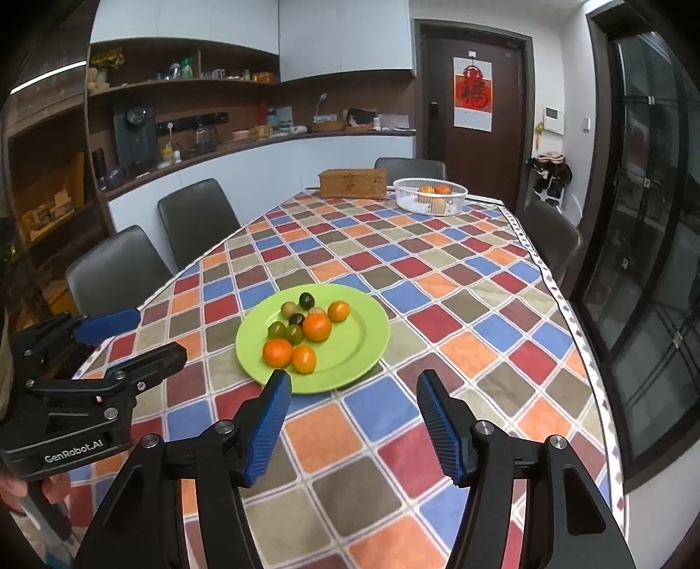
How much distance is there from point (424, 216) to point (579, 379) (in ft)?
2.131

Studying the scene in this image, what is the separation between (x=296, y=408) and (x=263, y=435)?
229mm

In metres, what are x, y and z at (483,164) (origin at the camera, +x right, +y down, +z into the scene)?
(1.132, -1.205, 1.950)

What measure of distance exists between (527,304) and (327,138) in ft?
6.266

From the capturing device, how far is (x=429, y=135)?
1.938m

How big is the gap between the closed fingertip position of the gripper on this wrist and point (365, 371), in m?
0.190

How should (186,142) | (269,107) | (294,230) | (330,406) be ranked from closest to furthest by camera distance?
(330,406), (294,230), (186,142), (269,107)

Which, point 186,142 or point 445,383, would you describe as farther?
point 186,142

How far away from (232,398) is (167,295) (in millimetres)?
360

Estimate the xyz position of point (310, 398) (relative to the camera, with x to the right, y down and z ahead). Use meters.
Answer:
(-0.052, 0.115, 0.306)

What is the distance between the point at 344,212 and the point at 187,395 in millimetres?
707

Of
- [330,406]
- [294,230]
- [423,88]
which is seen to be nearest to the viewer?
[330,406]

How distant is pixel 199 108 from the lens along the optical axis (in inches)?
49.35

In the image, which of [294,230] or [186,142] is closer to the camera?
[294,230]

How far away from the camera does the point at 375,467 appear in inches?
9.22

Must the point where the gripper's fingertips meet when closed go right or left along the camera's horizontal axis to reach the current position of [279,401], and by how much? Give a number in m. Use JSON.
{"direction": "left", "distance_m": 0.033}

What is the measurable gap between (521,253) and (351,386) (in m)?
0.567

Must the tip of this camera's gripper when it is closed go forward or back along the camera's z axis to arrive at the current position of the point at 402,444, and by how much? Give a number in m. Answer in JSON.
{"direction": "forward", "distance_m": 0.125}

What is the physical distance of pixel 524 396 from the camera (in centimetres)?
28.3

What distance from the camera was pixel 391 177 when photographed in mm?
1207

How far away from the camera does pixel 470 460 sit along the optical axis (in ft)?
0.220

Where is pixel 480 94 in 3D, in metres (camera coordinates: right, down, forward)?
(1.052, -1.731, 1.569)

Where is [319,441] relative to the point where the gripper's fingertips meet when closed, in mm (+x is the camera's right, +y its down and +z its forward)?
(-38, 112, 131)

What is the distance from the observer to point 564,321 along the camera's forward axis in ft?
1.268

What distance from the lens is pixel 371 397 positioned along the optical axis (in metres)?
0.305

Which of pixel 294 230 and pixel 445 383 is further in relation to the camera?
pixel 294 230

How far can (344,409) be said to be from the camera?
29.2cm
